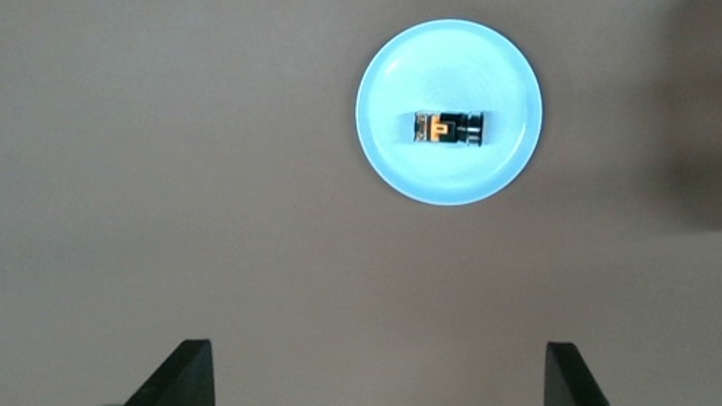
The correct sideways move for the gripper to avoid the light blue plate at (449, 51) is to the left.
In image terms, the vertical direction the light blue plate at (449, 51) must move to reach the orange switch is down.
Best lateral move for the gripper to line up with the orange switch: right.
